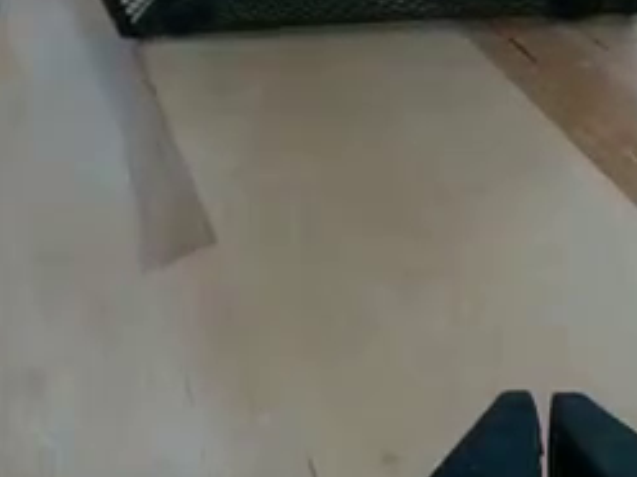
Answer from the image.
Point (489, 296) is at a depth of 18.2 centimetres.
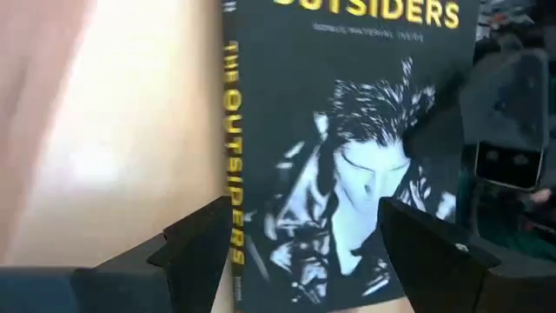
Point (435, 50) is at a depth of 15.0 centimetres.
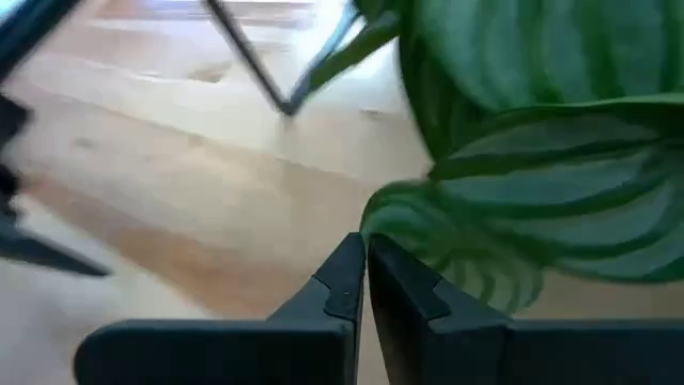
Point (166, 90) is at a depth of 28.1 centimetres.
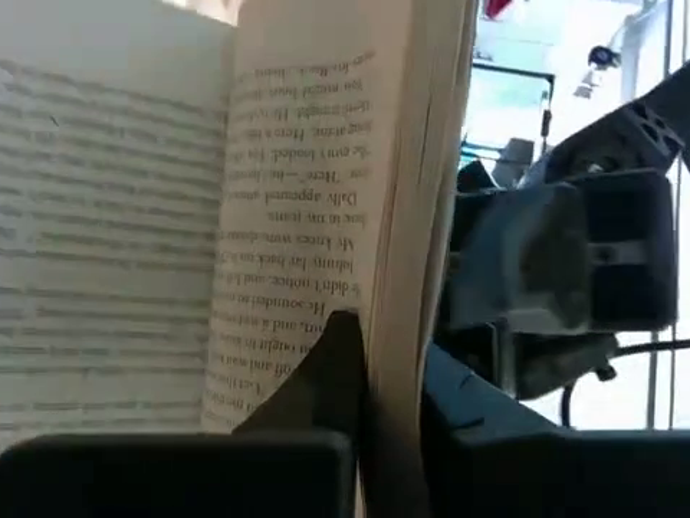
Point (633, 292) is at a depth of 17.9 centimetres.
